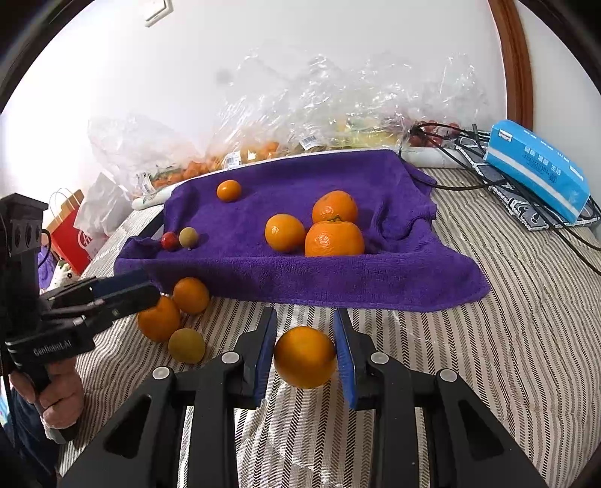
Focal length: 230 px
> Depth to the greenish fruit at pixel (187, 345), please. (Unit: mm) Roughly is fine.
approximately 139 millimetres
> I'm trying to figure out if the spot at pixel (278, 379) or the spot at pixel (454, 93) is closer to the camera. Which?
the spot at pixel (278, 379)
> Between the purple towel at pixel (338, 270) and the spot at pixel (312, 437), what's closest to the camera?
the spot at pixel (312, 437)
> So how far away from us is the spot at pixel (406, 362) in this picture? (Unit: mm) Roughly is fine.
approximately 119 millimetres
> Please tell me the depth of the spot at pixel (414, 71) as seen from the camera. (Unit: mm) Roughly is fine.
approximately 272 millimetres
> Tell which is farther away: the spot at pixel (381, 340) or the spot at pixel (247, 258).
the spot at pixel (247, 258)
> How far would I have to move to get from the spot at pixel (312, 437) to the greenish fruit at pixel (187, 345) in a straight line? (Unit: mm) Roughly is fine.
approximately 103 millimetres
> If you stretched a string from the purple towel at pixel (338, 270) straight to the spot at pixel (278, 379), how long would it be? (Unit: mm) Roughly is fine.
approximately 79 millimetres
